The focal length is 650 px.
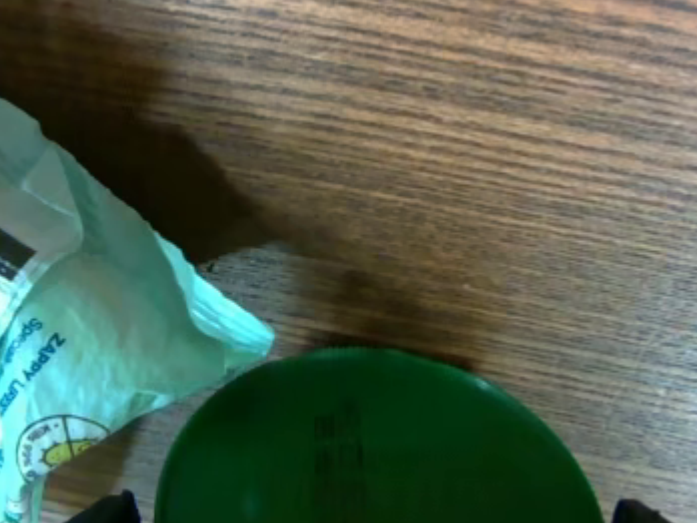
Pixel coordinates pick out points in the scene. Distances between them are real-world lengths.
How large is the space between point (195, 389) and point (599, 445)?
0.08 meters

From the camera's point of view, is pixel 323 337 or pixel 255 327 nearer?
pixel 255 327

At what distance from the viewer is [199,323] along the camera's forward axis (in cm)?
9.5

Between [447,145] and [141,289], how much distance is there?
0.165ft

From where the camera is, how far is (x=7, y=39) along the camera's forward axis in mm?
103

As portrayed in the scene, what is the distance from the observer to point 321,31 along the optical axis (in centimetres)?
9.5

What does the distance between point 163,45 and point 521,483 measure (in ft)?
0.27

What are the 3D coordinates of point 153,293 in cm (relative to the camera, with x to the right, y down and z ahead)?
(-2.8, 0.5, 9.3)

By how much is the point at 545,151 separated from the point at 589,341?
3.7 cm

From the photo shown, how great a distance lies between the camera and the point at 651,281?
107mm

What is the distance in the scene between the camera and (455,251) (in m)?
0.11

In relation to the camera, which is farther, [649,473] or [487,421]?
[649,473]

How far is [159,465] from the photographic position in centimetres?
15.0

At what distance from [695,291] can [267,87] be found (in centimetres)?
7.7

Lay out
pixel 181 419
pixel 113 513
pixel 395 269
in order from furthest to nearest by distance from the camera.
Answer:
pixel 181 419 → pixel 395 269 → pixel 113 513

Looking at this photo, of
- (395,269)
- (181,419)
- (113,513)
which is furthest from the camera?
(181,419)

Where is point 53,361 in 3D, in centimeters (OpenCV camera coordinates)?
(-3.9, 1.3, 8.6)

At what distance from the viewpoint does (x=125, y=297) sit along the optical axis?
0.09 meters

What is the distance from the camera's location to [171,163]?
11.0 cm

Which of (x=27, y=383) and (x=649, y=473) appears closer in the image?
(x=27, y=383)

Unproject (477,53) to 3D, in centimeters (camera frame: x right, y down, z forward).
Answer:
(1.9, -3.0, 9.3)

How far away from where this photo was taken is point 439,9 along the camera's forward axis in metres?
0.09

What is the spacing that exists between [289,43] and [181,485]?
0.212ft
